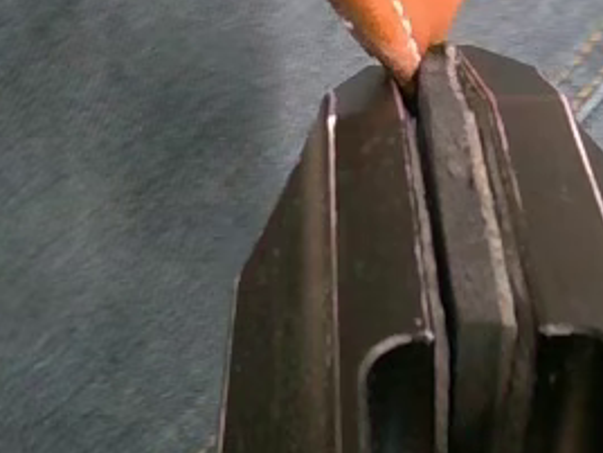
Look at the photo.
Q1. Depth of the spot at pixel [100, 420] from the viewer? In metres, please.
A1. 0.162

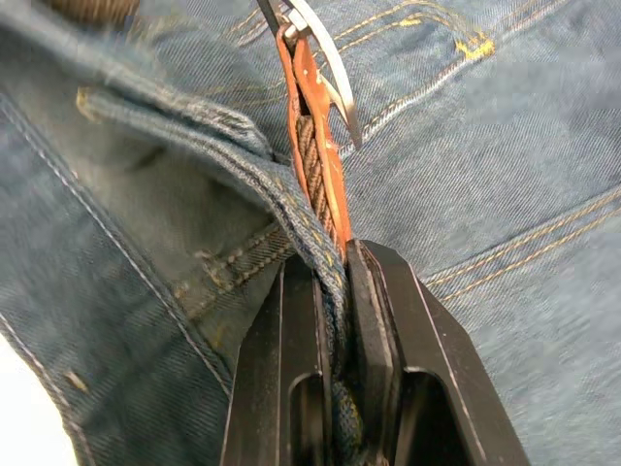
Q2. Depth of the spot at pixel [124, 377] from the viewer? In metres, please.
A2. 0.102

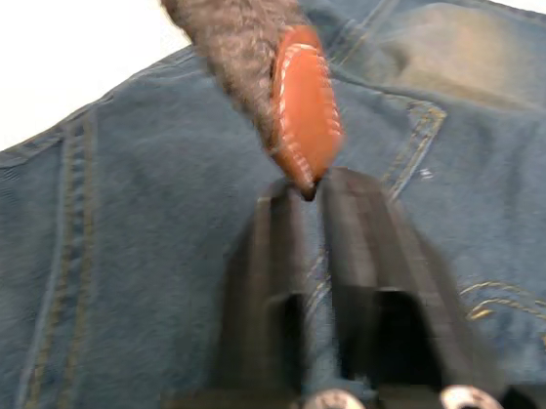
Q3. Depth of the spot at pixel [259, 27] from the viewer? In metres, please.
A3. 0.082

